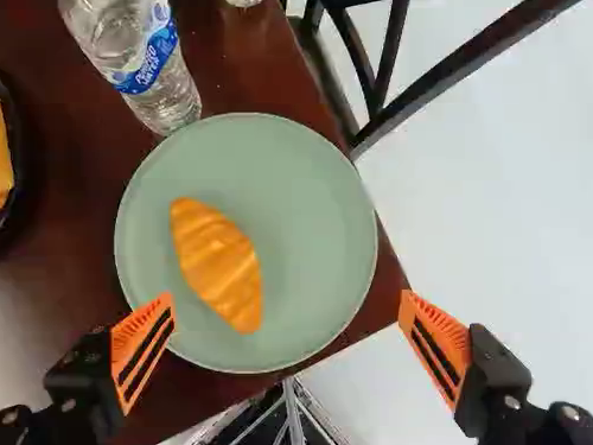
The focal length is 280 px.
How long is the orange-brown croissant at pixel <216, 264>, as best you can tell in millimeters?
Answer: 120 millimetres
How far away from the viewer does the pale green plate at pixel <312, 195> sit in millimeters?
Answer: 294 millimetres
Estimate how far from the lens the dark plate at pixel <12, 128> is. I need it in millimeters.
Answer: 278 millimetres
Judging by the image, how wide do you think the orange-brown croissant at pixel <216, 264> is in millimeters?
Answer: 68 millimetres
